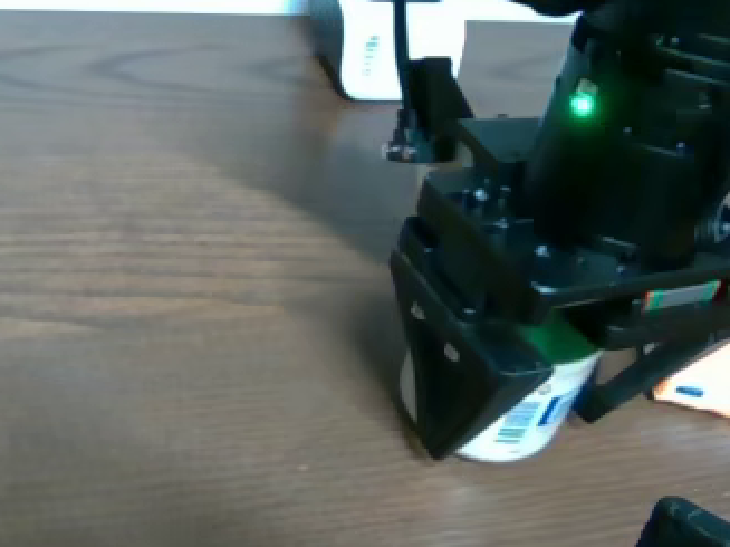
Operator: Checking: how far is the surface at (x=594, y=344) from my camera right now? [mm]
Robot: Roughly 230 millimetres.
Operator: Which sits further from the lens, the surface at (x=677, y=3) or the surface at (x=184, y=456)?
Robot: The surface at (x=184, y=456), it's more distant.
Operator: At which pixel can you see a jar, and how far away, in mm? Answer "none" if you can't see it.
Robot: (x=534, y=414), 257 millimetres
